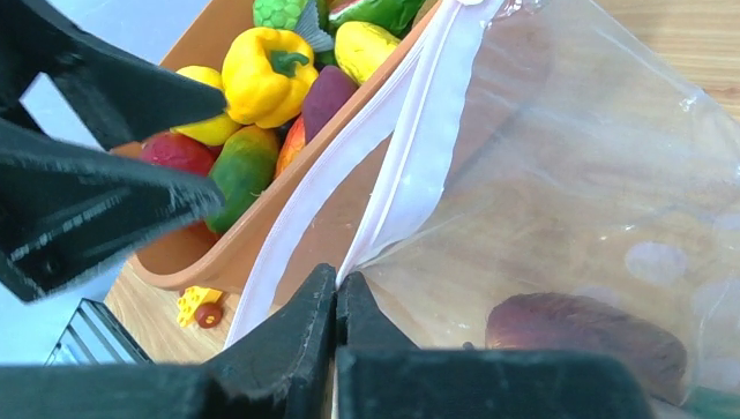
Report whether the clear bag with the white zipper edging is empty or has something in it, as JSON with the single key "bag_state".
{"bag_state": "has something in it"}
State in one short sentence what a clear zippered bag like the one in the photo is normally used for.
It is used for storing or carrying items while keeping them visible.
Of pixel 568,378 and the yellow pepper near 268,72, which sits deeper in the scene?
the yellow pepper near 268,72
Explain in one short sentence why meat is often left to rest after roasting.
Resting lets the juices settle back through the meat so it stays moist when cut.
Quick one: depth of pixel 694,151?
33.1 centimetres
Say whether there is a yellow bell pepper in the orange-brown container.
Yes, there is.
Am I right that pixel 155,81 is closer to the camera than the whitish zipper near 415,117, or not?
no
